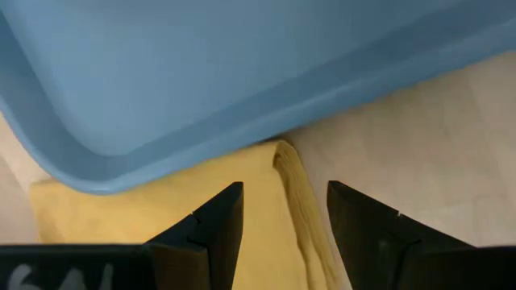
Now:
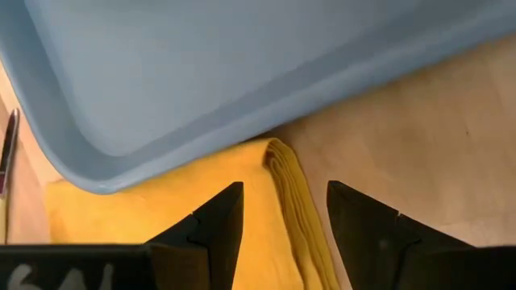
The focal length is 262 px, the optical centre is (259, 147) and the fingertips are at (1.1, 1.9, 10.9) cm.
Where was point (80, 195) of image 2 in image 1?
[72, 195]
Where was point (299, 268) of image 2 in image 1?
[303, 254]
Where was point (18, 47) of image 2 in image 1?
out of view
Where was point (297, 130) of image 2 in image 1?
[300, 132]
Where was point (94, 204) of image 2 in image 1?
[90, 204]
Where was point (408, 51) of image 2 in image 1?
[407, 67]
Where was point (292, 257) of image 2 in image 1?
[296, 245]
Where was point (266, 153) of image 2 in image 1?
[275, 154]
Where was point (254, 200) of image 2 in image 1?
[262, 198]
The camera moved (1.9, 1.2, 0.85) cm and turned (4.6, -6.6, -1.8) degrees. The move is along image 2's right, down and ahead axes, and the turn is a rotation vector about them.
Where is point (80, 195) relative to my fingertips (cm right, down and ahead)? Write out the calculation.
Same point in image 1: (72, 195)
Lens distortion: small
With the camera's turn undone = (72, 195) rotated by (-4.6, 6.6, 1.8) degrees = (110, 208)
Parallax in x = 110 − 80 = 30 px
Pixels from centre = 110 − 259 = -149 px
Depth = (focal length × move right − pixels from centre × move ahead) / parallax = (262 × 1.9 − (-149) × 0.85) / 30 = (497.8 − (-126.65)) / 30 = 624.45 / 30 = 20.8 cm
Right of the camera ≈ -14.4 cm
Down from the camera ≈ 3.9 cm
From the fingertips = (right, down, depth) − fingertips = (-14.4, 3.9, 20.8) − (1.1, 1.9, 10.9) = (-15.5, 2.0, 9.9) cm
Would the fingertips close on that exact spot? no
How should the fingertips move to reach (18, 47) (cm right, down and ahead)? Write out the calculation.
Same point in image 1: out of view, so can't triangulate
Depth ≈ 18.9 cm
Right of the camera ≈ -17.6 cm
Down from the camera ≈ -7.3 cm
From the fingertips = (right, down, depth) − fingertips = (-17.6, -7.3, 18.9) − (1.1, 1.9, 10.9) = (-18.7, -9.2, 8.0) cm
Would the fingertips close on that exact spot? no
